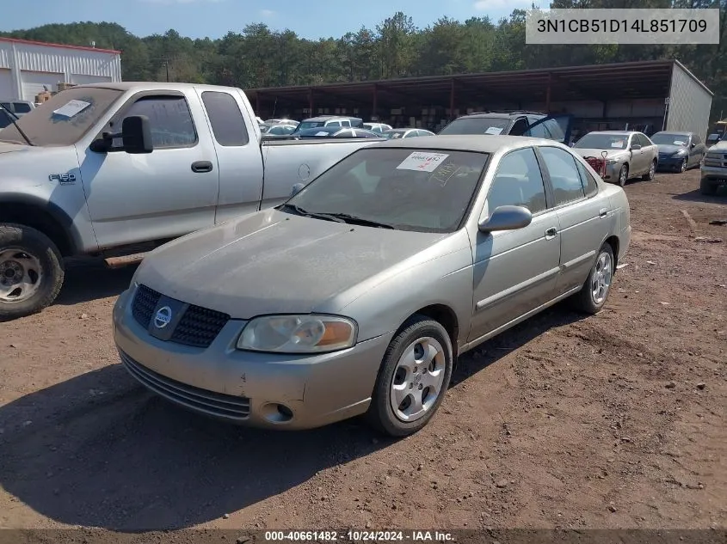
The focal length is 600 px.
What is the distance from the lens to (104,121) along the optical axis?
5.48m

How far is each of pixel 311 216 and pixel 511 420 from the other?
191 cm

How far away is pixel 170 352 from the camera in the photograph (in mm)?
3025

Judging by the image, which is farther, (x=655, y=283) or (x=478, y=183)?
(x=655, y=283)

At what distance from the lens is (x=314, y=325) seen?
2902mm

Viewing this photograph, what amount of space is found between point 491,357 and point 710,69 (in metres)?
79.5

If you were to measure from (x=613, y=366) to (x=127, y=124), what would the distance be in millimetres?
4502

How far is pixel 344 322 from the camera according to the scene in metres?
2.93

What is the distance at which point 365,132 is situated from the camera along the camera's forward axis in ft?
66.8

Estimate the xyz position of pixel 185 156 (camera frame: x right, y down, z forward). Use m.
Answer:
(-1.75, -1.14, 5.89)

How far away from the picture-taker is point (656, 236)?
9688 millimetres

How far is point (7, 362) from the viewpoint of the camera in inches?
171

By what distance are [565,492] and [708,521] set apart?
2.09 feet

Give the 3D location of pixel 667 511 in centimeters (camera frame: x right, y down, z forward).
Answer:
(145, 115, 286)

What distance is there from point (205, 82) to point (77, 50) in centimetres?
4098

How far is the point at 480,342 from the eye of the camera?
4.00 meters

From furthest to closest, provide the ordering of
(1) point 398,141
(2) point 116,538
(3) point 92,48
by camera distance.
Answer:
(3) point 92,48, (1) point 398,141, (2) point 116,538

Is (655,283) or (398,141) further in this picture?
(655,283)

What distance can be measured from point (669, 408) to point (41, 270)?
16.6ft

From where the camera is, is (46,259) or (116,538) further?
(46,259)

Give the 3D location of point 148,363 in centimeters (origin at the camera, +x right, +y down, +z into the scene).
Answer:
(-114, 48, 317)

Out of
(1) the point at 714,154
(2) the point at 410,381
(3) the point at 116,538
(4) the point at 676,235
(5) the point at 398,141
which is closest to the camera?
(3) the point at 116,538

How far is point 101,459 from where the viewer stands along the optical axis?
10.5 feet
